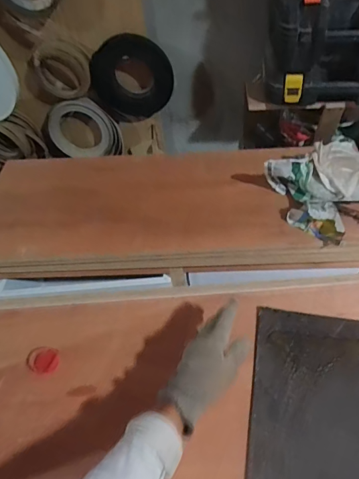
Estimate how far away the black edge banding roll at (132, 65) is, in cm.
130.4
